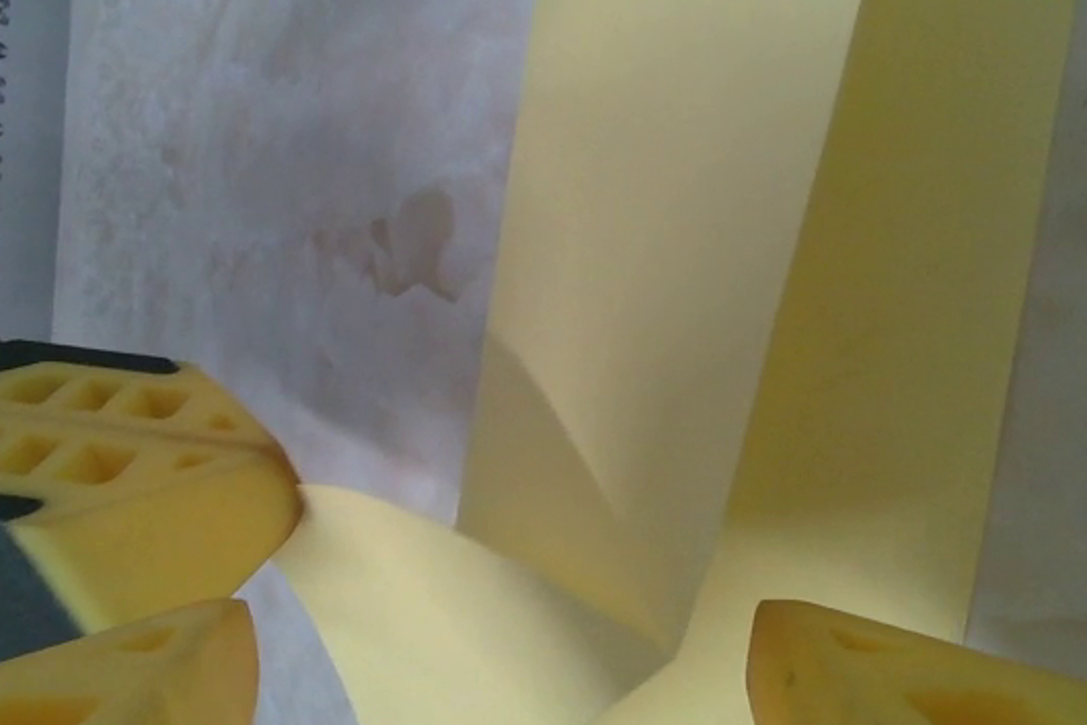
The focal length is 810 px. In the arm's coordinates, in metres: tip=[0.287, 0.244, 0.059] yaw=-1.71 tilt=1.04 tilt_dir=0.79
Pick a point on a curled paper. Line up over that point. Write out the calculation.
Curled paper: at (705, 247)
Going straight down, the gripper lands at: (755, 587)
Error right in the picture ≈ -0.007 m
Error up in the picture ≈ 0.052 m
Picture right, in the arm's axes = (cos(yaw), sin(yaw)) = (cos(-1.71), sin(-1.71)) = (-0.139, -0.990)
Picture up, in the arm's axes = (-sin(yaw), cos(yaw)) = (0.990, -0.139)
Move = error right · picture right + error up · picture up = -0.007 · (-0.139, -0.990) + 0.052 · (0.990, -0.139) = (0.052, 0.000) m
Goal = tip + move = (0.287, 0.244) + (0.052, 0.000) = (0.339, 0.244) m
Length of the move = √(0.052² + 0.000²) = 0.052 m
Lined up before moving (within 0.02 m)? 0.052 ≥ 0.02, so no
